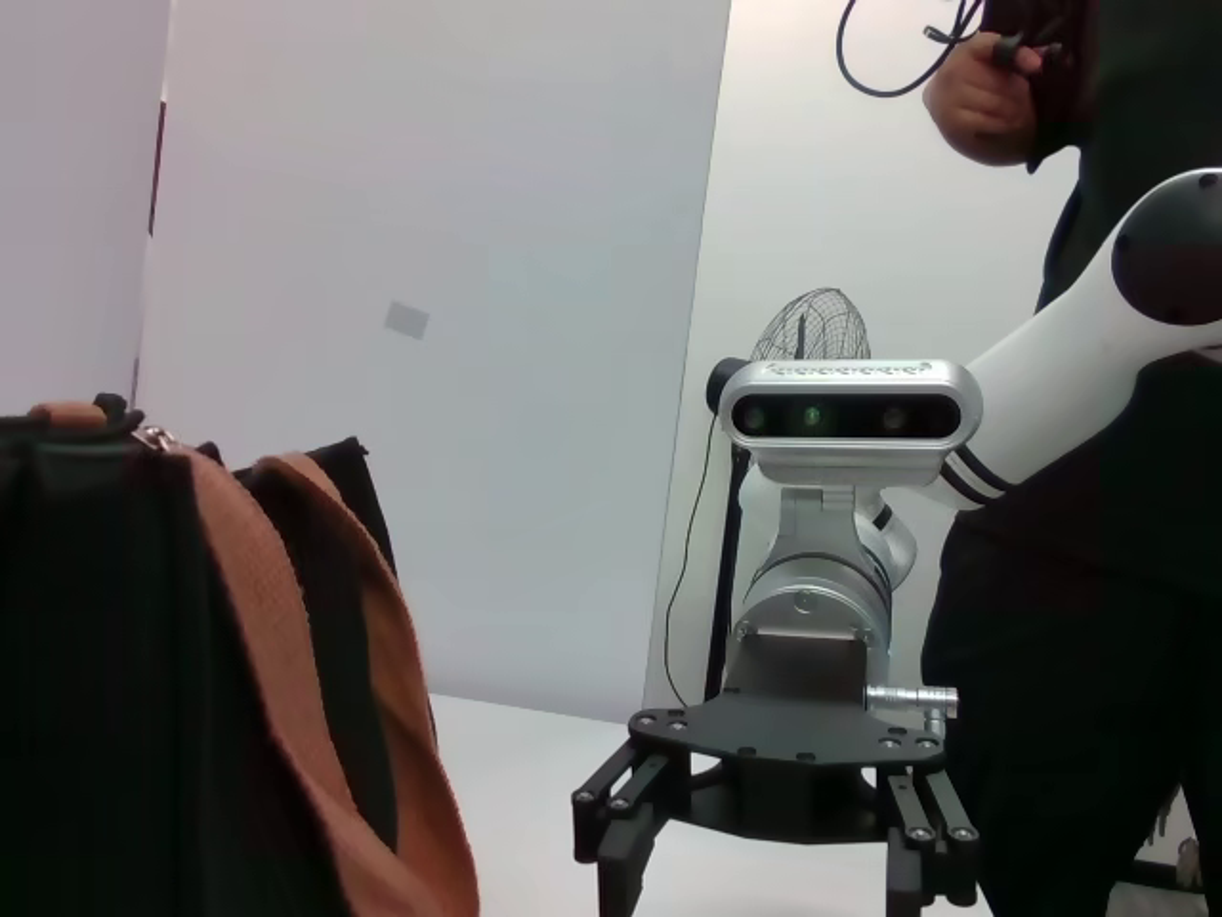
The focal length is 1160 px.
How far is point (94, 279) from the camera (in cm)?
81.8
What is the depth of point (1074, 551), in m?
0.887
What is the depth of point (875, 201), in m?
2.527
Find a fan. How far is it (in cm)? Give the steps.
Location: (821, 325)
Endpoints: (767, 325), (863, 323)
Span in pixels = √((863 − 767)² + (325 − 323)²) = 96 px
Real span ≈ 20.5 cm
Distance from the camera = focal length × real span / span in pixels = 1160 × 20.5 / 96 = 247.7 cm
